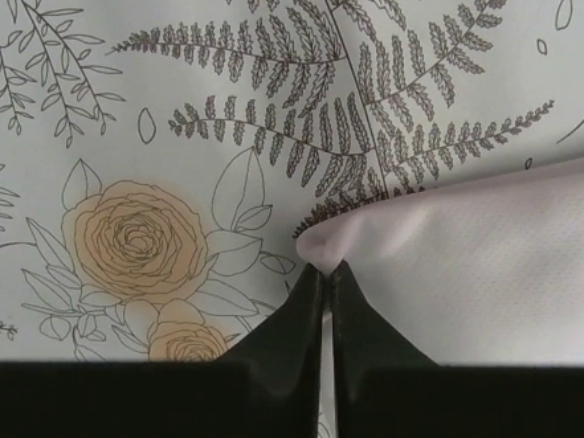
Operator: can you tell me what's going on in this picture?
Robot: a dark gripper is pinching the corner of a pale, pinkish-white piece of fabric over a surface with a plant and flower print.
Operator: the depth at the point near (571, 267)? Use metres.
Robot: About 0.139 m.
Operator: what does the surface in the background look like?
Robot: it's a pale surface printed with ferns, leaves and orange roses.
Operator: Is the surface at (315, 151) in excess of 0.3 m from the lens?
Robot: Nope.
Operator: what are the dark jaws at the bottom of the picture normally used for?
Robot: gripping and picking things up
